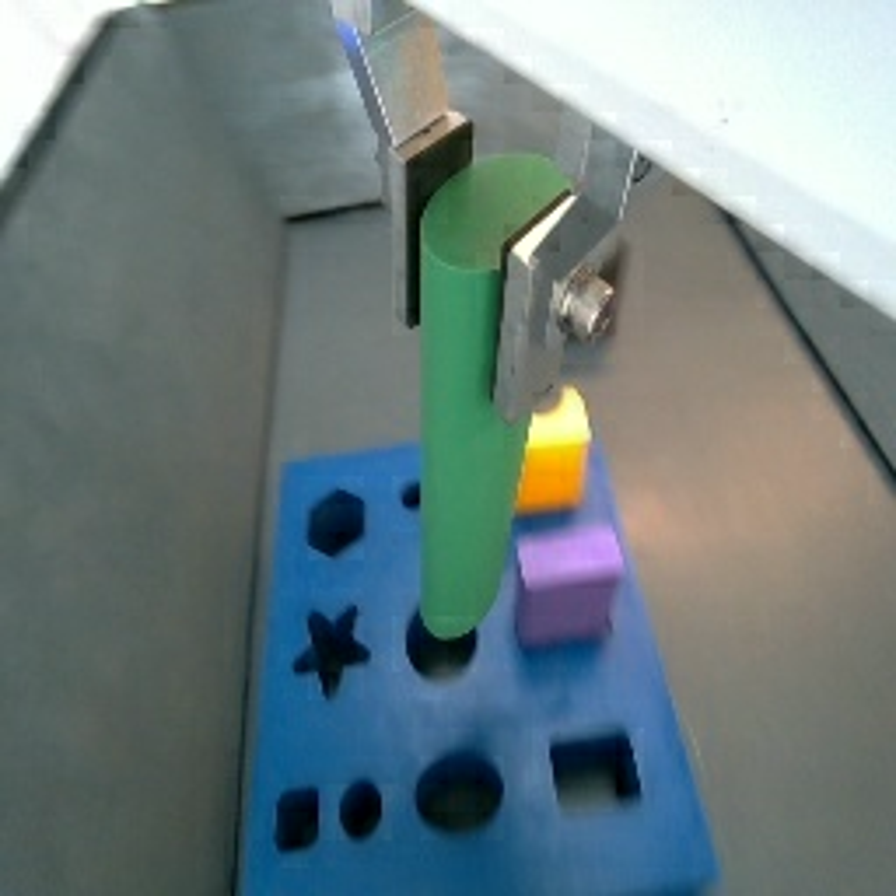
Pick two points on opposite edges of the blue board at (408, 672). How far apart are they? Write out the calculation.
True size ≈ 23.2 cm
Edges: (260, 672), (663, 672)
Apparent size = 663 − 260 = 403 px
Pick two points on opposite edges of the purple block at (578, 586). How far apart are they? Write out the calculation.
True size ≈ 5.2 cm
Edges: (519, 586), (614, 586)
Apparent size = 614 − 519 = 95 px
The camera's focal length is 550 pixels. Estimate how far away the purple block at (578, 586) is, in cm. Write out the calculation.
Depth = focal length × true size / apparent size = 550 × 5.2 / 95 = 30.1 cm
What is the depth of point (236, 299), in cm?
52.5
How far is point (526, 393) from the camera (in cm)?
13.0
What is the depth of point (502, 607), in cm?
33.4
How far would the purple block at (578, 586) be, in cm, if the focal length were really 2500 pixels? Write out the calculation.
Depth = focal length × true size / apparent size = 2500 × 5.2 / 95 = 136.8 cm
